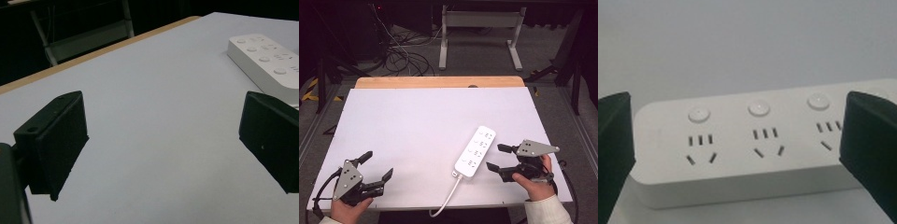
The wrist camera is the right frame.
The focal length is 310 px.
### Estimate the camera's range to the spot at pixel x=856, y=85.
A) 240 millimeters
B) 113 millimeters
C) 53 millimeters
A

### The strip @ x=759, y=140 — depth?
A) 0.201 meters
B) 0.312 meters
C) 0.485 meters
A

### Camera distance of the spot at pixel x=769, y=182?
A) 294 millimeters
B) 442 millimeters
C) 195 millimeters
C

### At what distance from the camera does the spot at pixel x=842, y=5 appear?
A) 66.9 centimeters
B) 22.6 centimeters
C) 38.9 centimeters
C

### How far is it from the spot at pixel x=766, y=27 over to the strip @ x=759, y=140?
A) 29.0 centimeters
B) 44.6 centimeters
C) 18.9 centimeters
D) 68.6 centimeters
C

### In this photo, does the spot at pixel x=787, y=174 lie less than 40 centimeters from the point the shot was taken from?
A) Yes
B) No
A

